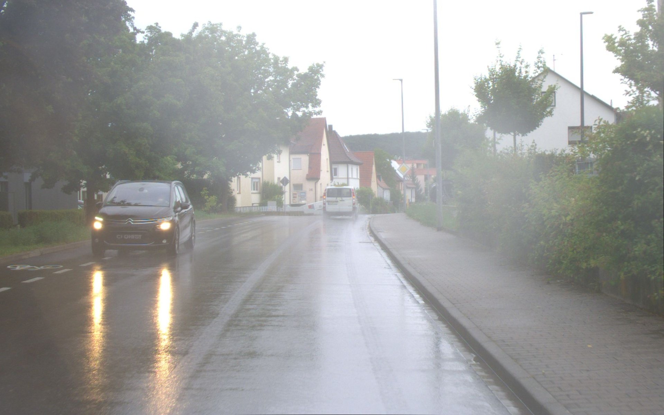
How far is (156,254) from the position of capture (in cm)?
2515

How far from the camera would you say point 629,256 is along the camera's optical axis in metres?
13.1

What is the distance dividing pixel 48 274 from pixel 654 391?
511 inches

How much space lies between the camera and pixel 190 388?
899 centimetres

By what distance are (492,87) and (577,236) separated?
24.5 m

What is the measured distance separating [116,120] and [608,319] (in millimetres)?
27821

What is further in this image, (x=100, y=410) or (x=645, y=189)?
(x=645, y=189)

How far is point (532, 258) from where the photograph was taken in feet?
67.3

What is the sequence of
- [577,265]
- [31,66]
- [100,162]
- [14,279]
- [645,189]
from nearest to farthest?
[645,189] → [577,265] → [14,279] → [31,66] → [100,162]

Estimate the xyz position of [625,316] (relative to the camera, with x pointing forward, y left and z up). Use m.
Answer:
(12.41, -3.09, -1.18)

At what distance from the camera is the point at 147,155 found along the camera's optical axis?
3527 cm

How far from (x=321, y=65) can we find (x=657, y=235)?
2279 inches

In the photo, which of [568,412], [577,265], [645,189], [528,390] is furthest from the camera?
[577,265]

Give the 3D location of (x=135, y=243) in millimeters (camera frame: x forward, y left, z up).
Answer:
(25412, 4172, -853)

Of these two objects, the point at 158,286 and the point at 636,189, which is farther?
the point at 158,286

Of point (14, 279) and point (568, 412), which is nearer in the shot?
point (568, 412)

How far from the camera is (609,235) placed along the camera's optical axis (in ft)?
41.8

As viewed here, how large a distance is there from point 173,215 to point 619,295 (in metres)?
13.3

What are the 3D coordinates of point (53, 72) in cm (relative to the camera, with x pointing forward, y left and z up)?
(2461, 573, 271)

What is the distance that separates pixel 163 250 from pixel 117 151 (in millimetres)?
11858

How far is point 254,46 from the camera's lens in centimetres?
6786

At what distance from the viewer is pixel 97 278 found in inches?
1386

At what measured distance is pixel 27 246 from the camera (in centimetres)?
2439
